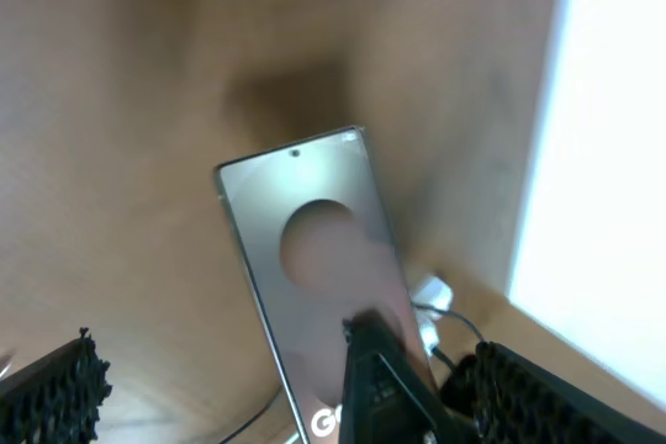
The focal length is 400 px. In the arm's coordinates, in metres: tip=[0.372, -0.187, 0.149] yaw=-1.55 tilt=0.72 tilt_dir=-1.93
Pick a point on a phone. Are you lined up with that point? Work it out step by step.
Phone: pixel (300, 199)
Spot straight below the gripper: (90, 128)
Error right in the image ≈ 0.059 m
Error up in the image ≈ -0.019 m
Image right, in the arm's axes = (cos(yaw), sin(yaw)) = (cos(-1.55), sin(-1.55)) = (0.021, -1.000)
Image up, in the arm's axes = (-sin(yaw), cos(yaw)) = (1.000, 0.021)
Move = error right · image right + error up · image up = 0.059 · (0.021, -1.000) + (-0.019) · (1.000, 0.021) = (-0.018, -0.059) m
Goal = tip + move = (0.372, -0.187) + (-0.018, -0.059) = (0.354, -0.246) m
Length of the move = √((-0.018)² + (-0.059)²) = 0.062 m
Lined up (within 0.02 m)? 0.062 ≥ 0.02, so no
